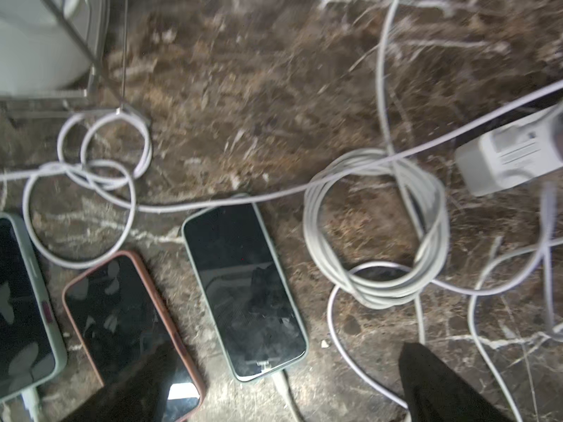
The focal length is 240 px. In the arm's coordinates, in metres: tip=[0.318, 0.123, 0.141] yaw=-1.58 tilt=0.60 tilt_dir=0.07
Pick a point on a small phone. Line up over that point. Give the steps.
Small phone: pixel (117, 312)
Where the gripper would land: (292, 295)
Gap right in the picture ~ -0.162 m
Gap up in the picture ~ -0.017 m
Picture right, in the arm's axes = (cos(yaw), sin(yaw)) = (cos(-1.58), sin(-1.58)) = (-0.009, -1.000)
Picture up, in the arm's axes = (-sin(yaw), cos(yaw)) = (1.000, -0.009)
Move = gap right * picture right + gap up * picture up = -0.162 * (-0.009, -1.000) + (-0.017) * (1.000, -0.009) = (-0.016, 0.162) m
Target = tip + move = (0.318, 0.123) + (-0.016, 0.162) = (0.302, 0.285) m
Length of the move = sqrt((-0.016)**2 + 0.162**2) = 0.163 m
Already lined up (within 0.02 m)? 0.163 >= 0.02, so no
